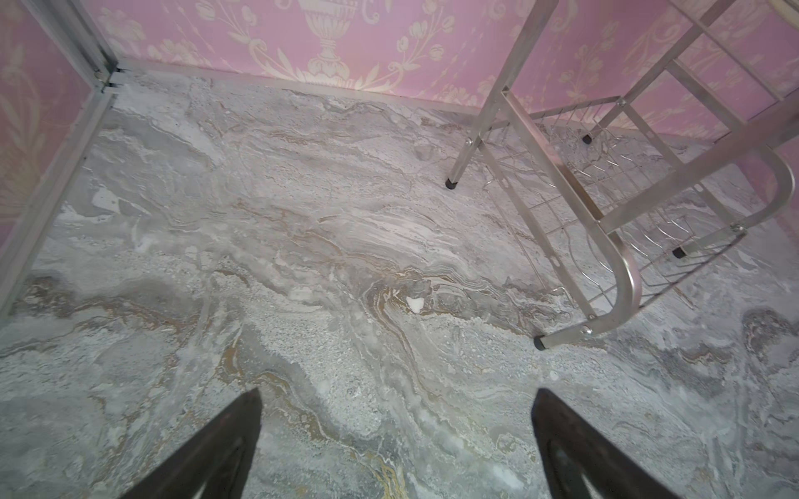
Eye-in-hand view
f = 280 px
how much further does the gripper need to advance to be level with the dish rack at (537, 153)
207 mm.
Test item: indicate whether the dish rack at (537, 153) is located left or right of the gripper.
Right.
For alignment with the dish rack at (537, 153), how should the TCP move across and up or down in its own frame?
Right 134 mm, up 42 mm.
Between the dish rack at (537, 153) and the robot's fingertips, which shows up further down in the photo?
The robot's fingertips.
